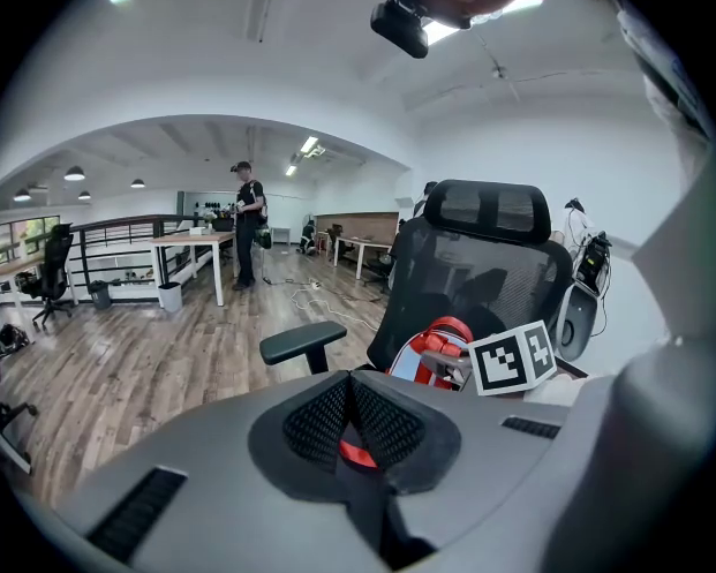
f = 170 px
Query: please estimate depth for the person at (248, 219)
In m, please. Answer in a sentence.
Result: The person at (248, 219) is at a depth of 2.00 m.
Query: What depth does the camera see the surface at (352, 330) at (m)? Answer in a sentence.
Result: The depth at the surface at (352, 330) is 1.68 m.
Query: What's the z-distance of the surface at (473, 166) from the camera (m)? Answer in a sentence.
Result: The distance between the lens and the surface at (473, 166) is 1.87 m.
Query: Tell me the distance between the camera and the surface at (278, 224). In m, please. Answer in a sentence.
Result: Seen from the camera, the surface at (278, 224) lies at a depth of 5.31 m.
